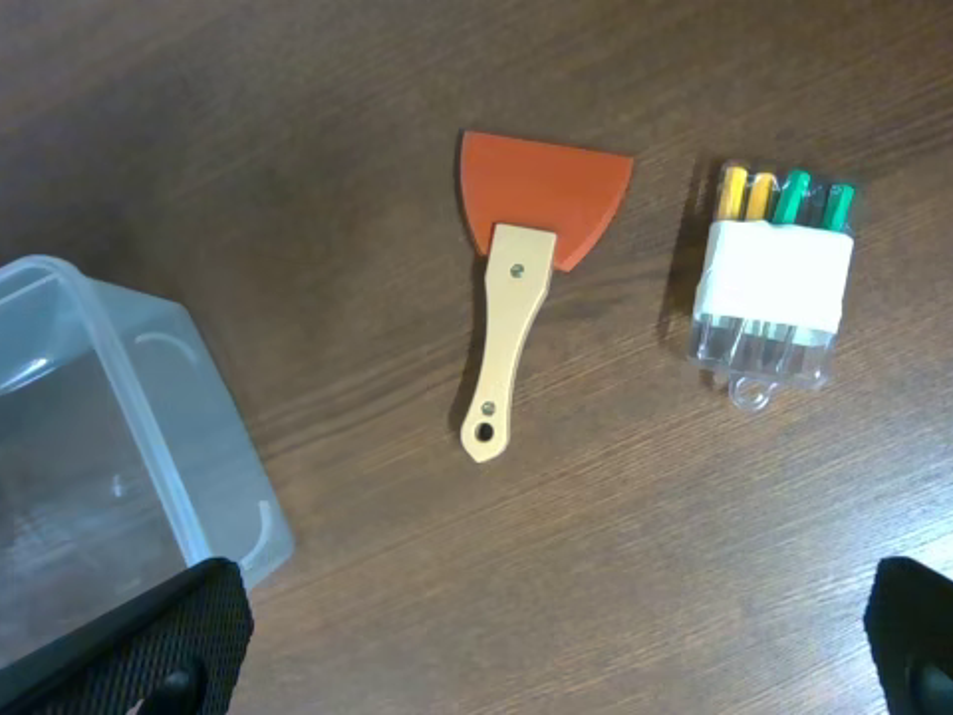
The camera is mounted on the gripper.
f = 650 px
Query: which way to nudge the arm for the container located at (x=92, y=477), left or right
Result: Confirmed: left.
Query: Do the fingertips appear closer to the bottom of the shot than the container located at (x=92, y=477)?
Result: Yes.
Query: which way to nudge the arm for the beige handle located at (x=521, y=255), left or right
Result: Confirmed: left.
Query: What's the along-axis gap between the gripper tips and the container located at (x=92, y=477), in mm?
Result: 250 mm or so.
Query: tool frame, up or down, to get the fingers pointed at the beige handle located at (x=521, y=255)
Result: The gripper should go down.
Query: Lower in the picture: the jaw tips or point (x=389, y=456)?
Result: In the picture, the jaw tips appear lower than point (x=389, y=456).
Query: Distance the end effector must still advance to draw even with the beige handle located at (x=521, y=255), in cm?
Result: 27 cm in the pointing direction.
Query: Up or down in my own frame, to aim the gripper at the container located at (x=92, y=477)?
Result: Move the gripper down.
